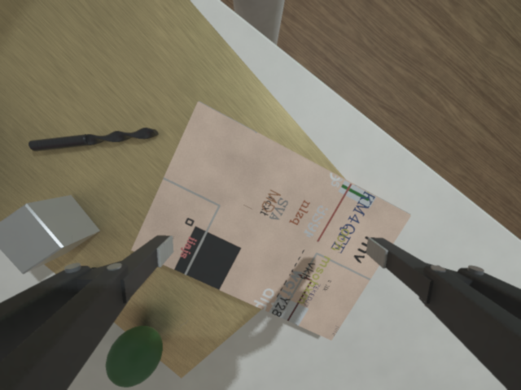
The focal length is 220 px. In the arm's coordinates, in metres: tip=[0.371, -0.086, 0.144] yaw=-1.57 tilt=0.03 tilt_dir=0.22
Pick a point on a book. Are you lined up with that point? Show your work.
Book: at (267, 223)
Where the gripper would land: (267, 222)
Offset right in the image ~ 0.000 m
Offset up in the image ~ -0.001 m
Image right, in the arm's axes = (cos(yaw), sin(yaw)) = (cos(-1.57), sin(-1.57)) = (0.001, -1.000)
Image up, in the arm's axes = (-sin(yaw), cos(yaw)) = (1.000, 0.001)
Move = offset right * image right + offset up * image up = 0.000 * (0.001, -1.000) + (-0.001) * (1.000, 0.001) = (-0.001, 0.000) m
Target = tip + move = (0.371, -0.086) + (-0.001, 0.000) = (0.370, -0.086) m
Length of the move = sqrt((-0.001)**2 + 0.000**2) = 0.001 m
Lined up (within 0.02 m)? 0.001 < 0.02, so yes
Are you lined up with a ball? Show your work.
Ball: at (133, 356)
Where the gripper would land: (267, 222)
Offset right in the image ~ -0.097 m
Offset up in the image ~ -0.097 m
Image right, in the arm's axes = (cos(yaw), sin(yaw)) = (cos(-1.57), sin(-1.57)) = (0.001, -1.000)
Image up, in the arm's axes = (-sin(yaw), cos(yaw)) = (1.000, 0.001)
Move = offset right * image right + offset up * image up = -0.097 * (0.001, -1.000) + (-0.097) * (1.000, 0.001) = (-0.097, 0.097) m
Target = tip + move = (0.371, -0.086) + (-0.097, 0.097) = (0.274, 0.011) m
Length of the move = sqrt((-0.097)**2 + 0.097**2) = 0.137 m
Lined up (within 0.02 m)? 0.137 >= 0.02, so no
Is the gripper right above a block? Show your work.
Block: at (44, 231)
Where the gripper would land: (267, 222)
Offset right in the image ~ -0.147 m
Offset up in the image ~ -0.002 m
Image right, in the arm's axes = (cos(yaw), sin(yaw)) = (cos(-1.57), sin(-1.57)) = (0.001, -1.000)
Image up, in the arm's axes = (-sin(yaw), cos(yaw)) = (1.000, 0.001)
Move = offset right * image right + offset up * image up = -0.147 * (0.001, -1.000) + (-0.002) * (1.000, 0.001) = (-0.002, 0.147) m
Target = tip + move = (0.371, -0.086) + (-0.002, 0.147) = (0.369, 0.061) m
Length of the move = sqrt((-0.002)**2 + 0.147**2) = 0.147 m
Lined up (within 0.02 m)? 0.147 >= 0.02, so no
